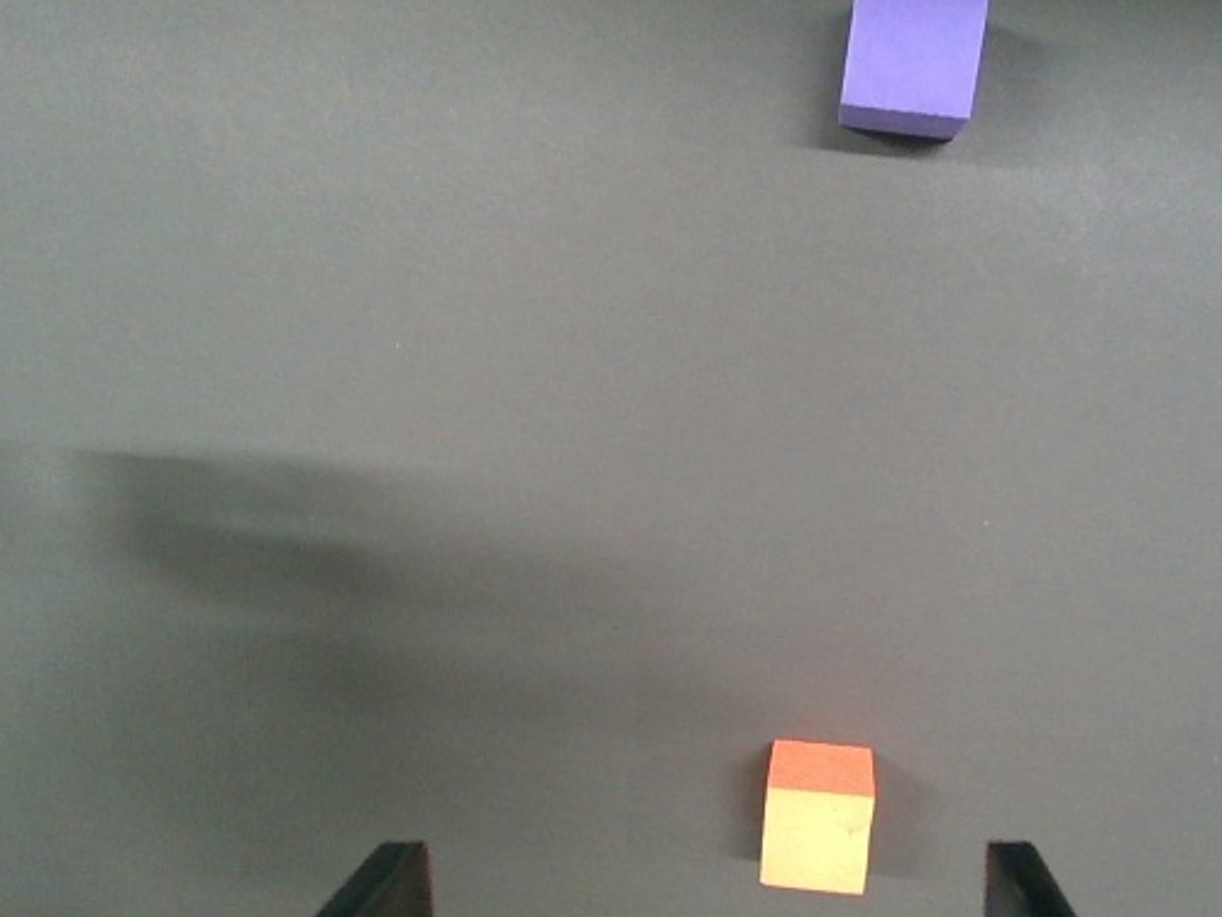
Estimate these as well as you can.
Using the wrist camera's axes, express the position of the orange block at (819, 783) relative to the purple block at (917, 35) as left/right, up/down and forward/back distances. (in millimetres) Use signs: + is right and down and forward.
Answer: (-37, 369, 106)
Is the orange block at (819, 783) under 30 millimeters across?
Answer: no
